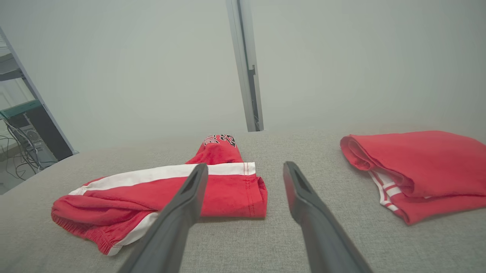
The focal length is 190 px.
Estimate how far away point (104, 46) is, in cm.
69.9
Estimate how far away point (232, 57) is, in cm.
66.7
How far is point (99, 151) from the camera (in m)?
0.551
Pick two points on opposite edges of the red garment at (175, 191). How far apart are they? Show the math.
Real size ≈ 28.0 cm
Endpoints: (54, 221), (255, 172)
Size in the image = √((255 - 54)² + (221 - 172)²) = 207 px
